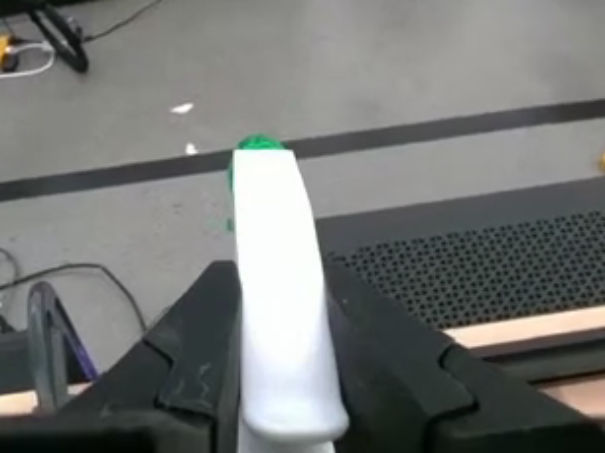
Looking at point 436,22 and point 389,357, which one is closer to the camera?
point 389,357

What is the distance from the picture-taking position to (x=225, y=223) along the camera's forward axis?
1.537 m

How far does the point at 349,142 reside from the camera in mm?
1719

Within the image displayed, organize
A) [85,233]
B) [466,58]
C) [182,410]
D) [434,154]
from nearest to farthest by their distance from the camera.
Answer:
[182,410], [85,233], [434,154], [466,58]

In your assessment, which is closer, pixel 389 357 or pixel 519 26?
pixel 389 357

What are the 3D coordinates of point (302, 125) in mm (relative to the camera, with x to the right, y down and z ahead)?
(-4, -280, 1756)

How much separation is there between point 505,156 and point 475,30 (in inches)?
22.06

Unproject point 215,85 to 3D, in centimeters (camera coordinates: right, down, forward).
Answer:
(-26.1, -42.0, 186.8)

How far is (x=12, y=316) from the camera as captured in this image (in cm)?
135.7

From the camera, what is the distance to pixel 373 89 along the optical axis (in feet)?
6.099

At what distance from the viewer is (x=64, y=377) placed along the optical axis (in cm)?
31.4

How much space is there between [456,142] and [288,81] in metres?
0.510

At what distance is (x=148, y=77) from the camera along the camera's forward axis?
1.887m

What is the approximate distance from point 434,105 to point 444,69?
170 millimetres

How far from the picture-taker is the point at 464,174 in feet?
5.417

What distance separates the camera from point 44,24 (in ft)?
6.444

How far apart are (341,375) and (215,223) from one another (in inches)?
57.66

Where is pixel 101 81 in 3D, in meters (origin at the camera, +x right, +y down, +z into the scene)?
(-0.615, -0.443, 1.872)

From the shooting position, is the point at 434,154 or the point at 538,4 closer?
the point at 434,154

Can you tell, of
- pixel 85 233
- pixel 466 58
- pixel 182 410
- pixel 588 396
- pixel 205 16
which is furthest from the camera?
pixel 205 16

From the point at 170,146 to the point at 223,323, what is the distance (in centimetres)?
167.1

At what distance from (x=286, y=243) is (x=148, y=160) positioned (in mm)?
1620

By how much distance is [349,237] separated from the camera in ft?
2.050
